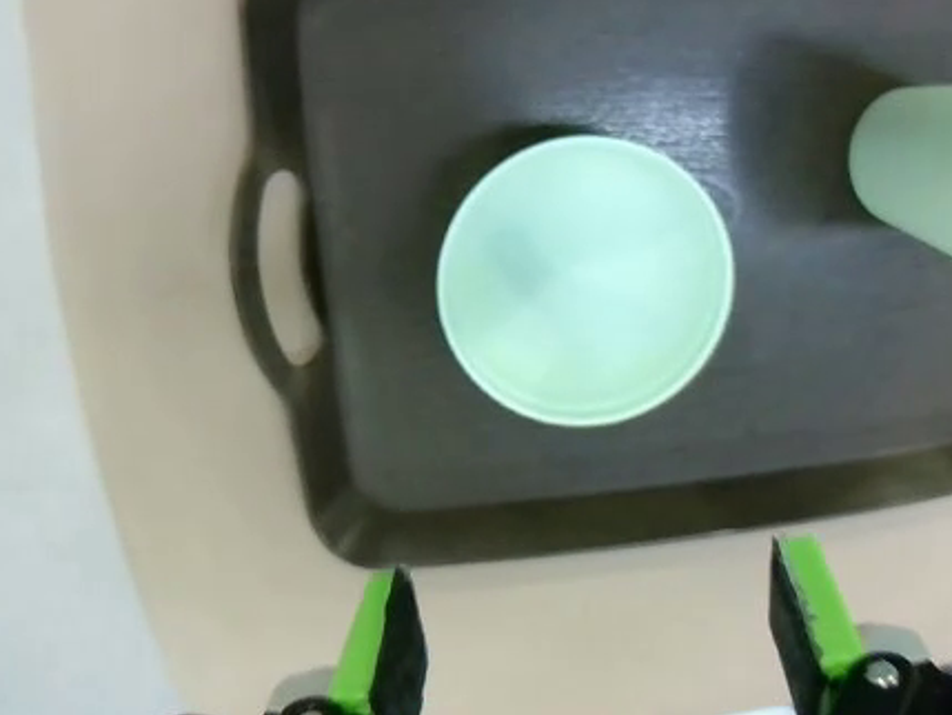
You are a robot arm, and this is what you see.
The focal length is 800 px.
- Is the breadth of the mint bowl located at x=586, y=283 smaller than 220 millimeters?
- Yes
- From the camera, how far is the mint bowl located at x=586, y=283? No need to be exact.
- The mint bowl located at x=586, y=283 sits about 35 centimeters away.
